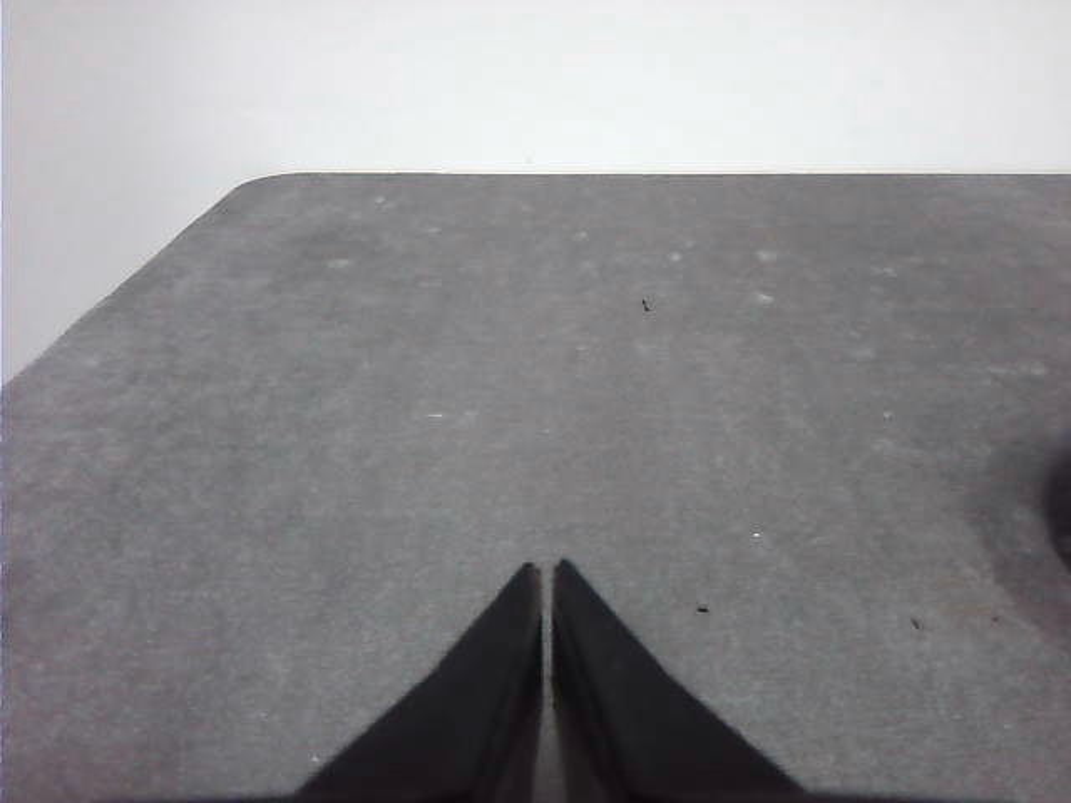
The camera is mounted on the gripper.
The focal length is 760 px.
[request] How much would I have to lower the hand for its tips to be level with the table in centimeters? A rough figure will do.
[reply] The drop is 12 centimeters.
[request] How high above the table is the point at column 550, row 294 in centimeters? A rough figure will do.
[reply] It's 0 centimeters up.
